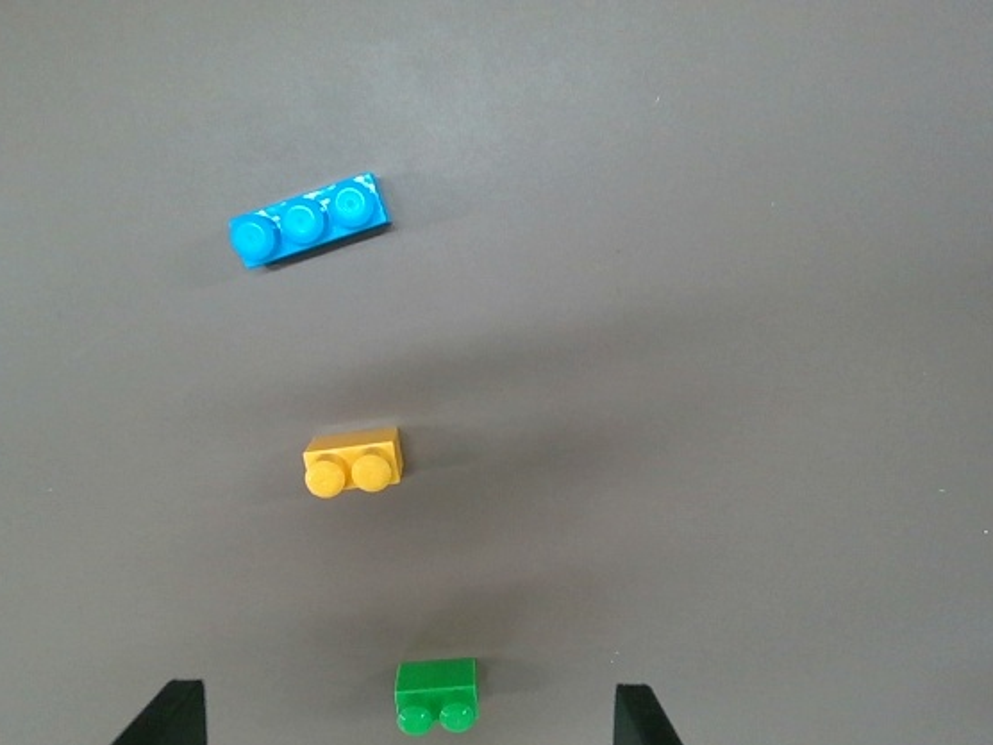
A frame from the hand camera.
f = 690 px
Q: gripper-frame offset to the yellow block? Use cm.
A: 5.9 centimetres left, 1.7 centimetres up and 30.2 centimetres forward, gripper frame.
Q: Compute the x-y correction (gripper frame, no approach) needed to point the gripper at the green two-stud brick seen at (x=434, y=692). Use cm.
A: The in-plane displacement from the gripper axis to the green two-stud brick seen at (x=434, y=692) amounts to 0.8 centimetres left and 16.6 centimetres down.
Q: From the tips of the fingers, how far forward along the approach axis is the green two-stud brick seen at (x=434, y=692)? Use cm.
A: Looks like 35.3 centimetres.
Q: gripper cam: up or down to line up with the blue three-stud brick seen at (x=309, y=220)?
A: Should be up.
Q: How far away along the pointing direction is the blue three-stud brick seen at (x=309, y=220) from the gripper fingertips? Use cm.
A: It's 26.7 centimetres.
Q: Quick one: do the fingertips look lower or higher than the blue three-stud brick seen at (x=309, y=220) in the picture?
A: In the picture, the fingertips appear lower than the blue three-stud brick seen at (x=309, y=220).
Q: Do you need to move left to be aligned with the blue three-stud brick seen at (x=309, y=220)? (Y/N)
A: Y
